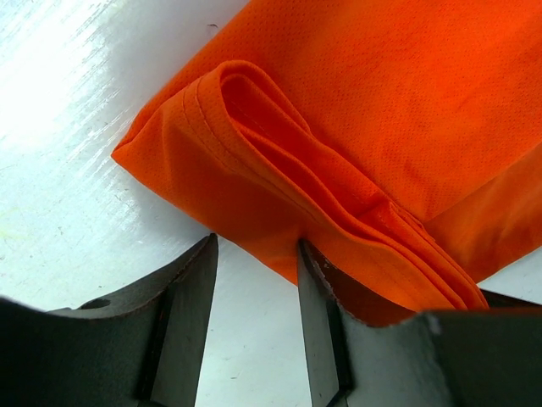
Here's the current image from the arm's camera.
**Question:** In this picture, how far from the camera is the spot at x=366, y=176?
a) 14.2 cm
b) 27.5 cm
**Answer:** a) 14.2 cm

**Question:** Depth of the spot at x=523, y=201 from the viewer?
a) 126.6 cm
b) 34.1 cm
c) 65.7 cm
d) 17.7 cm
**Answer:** d) 17.7 cm

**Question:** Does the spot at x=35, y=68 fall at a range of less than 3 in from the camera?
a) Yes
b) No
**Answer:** b) No

